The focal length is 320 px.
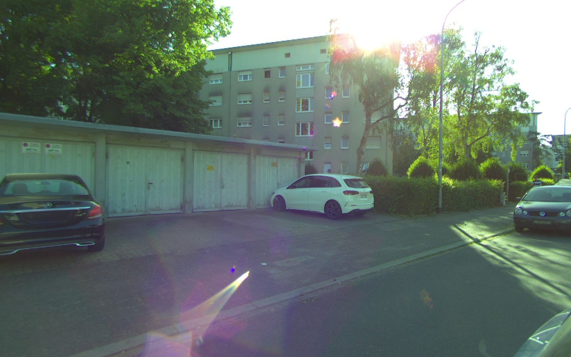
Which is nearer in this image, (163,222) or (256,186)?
(163,222)

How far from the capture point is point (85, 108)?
2637 centimetres

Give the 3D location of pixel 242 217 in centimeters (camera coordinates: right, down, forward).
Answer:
(-148, 128, 1094)

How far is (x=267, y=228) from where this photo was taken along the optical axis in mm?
8862

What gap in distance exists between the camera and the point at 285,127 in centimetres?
3663

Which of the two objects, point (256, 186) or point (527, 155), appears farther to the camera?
point (527, 155)

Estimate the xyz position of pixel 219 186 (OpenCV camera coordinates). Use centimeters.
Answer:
(-263, 29, 1259)

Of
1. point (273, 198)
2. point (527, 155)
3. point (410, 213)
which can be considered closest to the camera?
point (410, 213)

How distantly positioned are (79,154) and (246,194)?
612 cm

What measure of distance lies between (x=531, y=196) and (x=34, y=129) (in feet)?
50.7

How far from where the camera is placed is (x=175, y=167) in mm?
11458

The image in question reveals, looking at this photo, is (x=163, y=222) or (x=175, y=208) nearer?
(x=163, y=222)

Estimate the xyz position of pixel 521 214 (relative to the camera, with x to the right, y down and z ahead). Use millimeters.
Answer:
(7268, 1063, 9942)

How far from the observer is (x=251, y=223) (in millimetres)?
9652

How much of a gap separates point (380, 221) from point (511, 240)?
349 cm

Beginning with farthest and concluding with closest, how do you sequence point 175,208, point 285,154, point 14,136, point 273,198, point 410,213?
point 285,154 > point 273,198 > point 410,213 > point 175,208 > point 14,136

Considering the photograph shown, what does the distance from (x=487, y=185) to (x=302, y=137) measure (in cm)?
2163

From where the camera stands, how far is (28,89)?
16699 mm

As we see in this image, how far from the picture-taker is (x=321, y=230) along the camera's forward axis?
8685 mm

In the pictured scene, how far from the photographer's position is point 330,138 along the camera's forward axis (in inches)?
1386

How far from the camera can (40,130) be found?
29.0 feet

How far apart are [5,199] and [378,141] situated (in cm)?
3225

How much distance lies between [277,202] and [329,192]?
2.77 m
